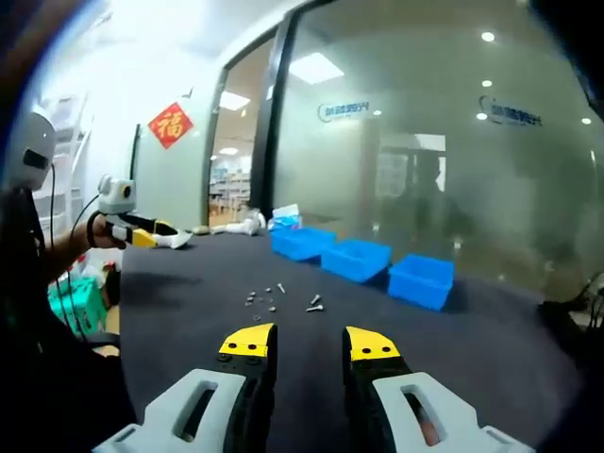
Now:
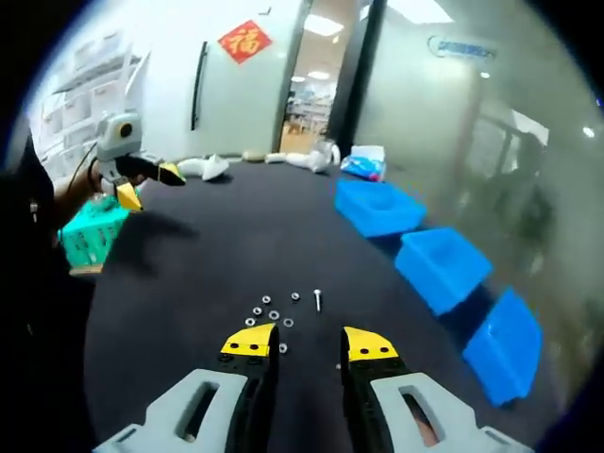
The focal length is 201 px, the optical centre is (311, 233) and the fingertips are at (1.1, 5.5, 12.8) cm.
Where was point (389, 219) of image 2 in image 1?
[313, 243]
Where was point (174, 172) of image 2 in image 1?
[168, 225]
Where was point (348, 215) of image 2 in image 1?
[284, 252]
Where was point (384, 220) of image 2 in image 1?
[310, 244]
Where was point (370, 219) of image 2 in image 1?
[300, 247]
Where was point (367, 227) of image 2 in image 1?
[299, 254]
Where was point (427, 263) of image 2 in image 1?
[347, 258]
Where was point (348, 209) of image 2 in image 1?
[283, 248]
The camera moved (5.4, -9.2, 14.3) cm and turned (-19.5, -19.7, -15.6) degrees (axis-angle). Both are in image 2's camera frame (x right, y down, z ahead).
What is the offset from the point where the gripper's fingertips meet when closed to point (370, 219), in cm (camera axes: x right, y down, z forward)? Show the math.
Match in image 1: (300, 247)
Lens distortion: small
Without the rotation = (300, 247) rotated by (19.5, 19.7, 15.6) degrees = (378, 183)
Disparity in y = 183 - 219 = -36 px
Pixels from centre = 183 - 233 = -50 px
Depth = (focal length * move down - pixels from centre * move ahead) / disparity = (201 * (-9.2) - (-50) * 14.3) / (-36) = (-1849.2 - (-715)) / (-36) = -1134.2 / (-36) = 31.5 cm
Right of the camera ~ 9.6 cm
Down from the camera ~ -2.2 cm
From the fingertips = (right, down, depth) - fingertips = (9.6, -2.2, 31.5) - (1.1, 5.5, 12.8) = (8.5, -7.7, 18.7) cm
Would closing now pinch that exact spot? no
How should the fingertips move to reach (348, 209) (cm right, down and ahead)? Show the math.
Match in image 1: (283, 248)
Lens distortion: small
Without the rotation = (283, 248) rotated by (19.5, 19.7, 15.6) degrees = (360, 179)
Disparity in y = 179 - 209 = -30 px
Pixels from centre = 179 - 233 = -54 px
Depth = (focal length * move down - pixels from centre * move ahead) / disparity = (201 * (-9.2) - (-54) * 14.3) / (-30) = (-1849.2 - (-772.2)) / (-30) = -1077 / (-30) = 35.9 cm
Right of the camera ~ 6.8 cm
Down from the camera ~ -4.2 cm
From the fingertips = (right, down, depth) - fingertips = (6.8, -4.2, 35.9) - (1.1, 5.5, 12.8) = (5.7, -9.7, 23.1) cm
Would closing now pinch that exact spot? no
